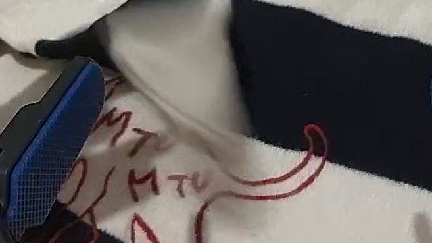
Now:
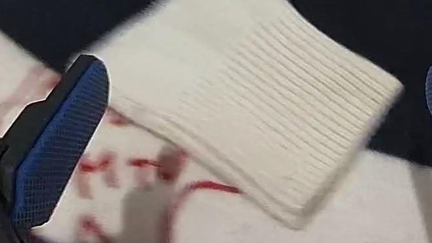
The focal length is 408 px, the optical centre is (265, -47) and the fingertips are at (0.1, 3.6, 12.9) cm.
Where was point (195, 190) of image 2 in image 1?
[221, 197]
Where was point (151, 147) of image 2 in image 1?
[186, 166]
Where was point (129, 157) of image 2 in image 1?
[170, 173]
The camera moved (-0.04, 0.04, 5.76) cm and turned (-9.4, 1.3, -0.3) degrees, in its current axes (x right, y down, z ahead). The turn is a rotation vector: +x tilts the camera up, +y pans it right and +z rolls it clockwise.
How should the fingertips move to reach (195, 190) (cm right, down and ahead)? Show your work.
In image 1: (221, 197)
Lens distortion: too large to triangulate
Depth ≈ 13.5 cm
Right of the camera ≈ -2.7 cm
Down from the camera ≈ 9.0 cm
Offset = (right, down, depth) − fingertips = (-2.7, 9.0, 13.5) − (0.1, 3.6, 12.9) = (-2.8, 5.4, 0.6) cm
If I closed now, would that point be between the fingertips? no
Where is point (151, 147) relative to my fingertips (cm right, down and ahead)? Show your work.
In image 1: (186, 166)
Lens distortion: too large to triangulate
Depth ≈ 14.8 cm
Right of the camera ≈ -4.6 cm
Down from the camera ≈ 7.9 cm
Offset = (right, down, depth) − fingertips = (-4.6, 7.9, 14.8) − (0.1, 3.6, 12.9) = (-4.7, 4.3, 1.9) cm
If I closed now, would that point be between the fingertips? no
